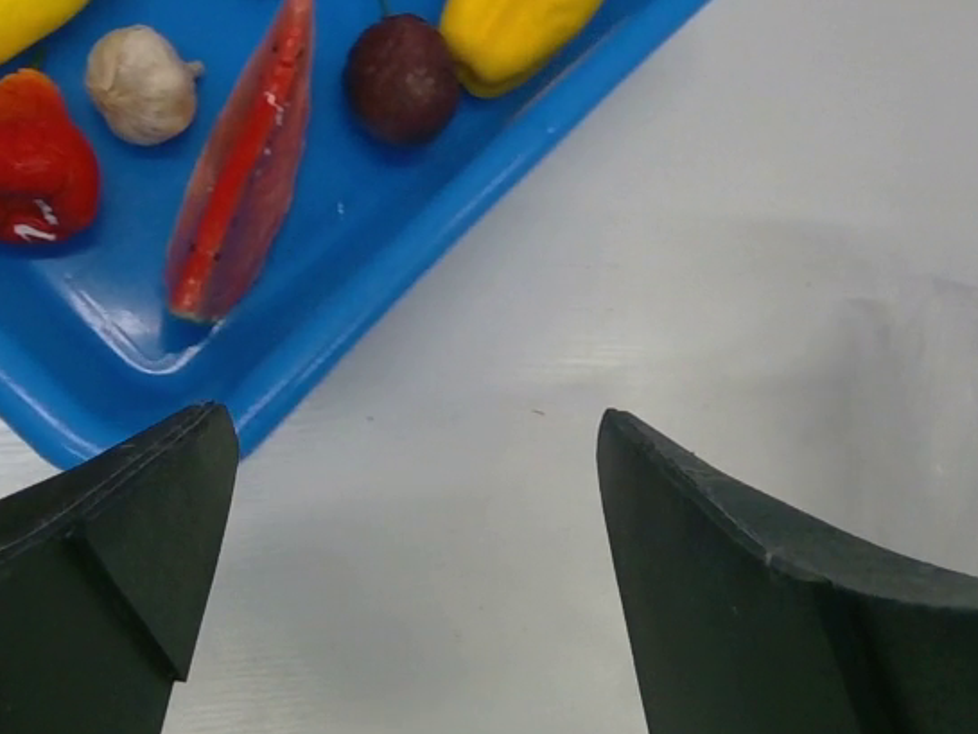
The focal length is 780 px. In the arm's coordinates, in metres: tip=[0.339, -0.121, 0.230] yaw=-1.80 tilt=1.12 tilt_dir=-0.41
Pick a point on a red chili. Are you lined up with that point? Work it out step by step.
Red chili: at (17, 166)
Going straight down, the gripper lands at: (268, 460)
Offset right in the picture ≈ -0.104 m
Offset up in the picture ≈ 0.103 m
Picture right, in the arm's axes = (cos(yaw), sin(yaw)) = (cos(-1.80), sin(-1.80)) = (-0.227, -0.974)
Picture up, in the arm's axes = (-sin(yaw), cos(yaw)) = (0.974, -0.227)
Move = offset right × picture right + offset up × picture up = -0.104 × (-0.227, -0.974) + 0.103 × (0.974, -0.227) = (0.124, 0.078) m
New position = tip + move = (0.339, -0.121) + (0.124, 0.078) = (0.463, -0.043) m
Distance to move = √(0.124² + 0.078²) = 0.146 m
Lined up (within 0.02 m)? 0.146 ≥ 0.02, so no
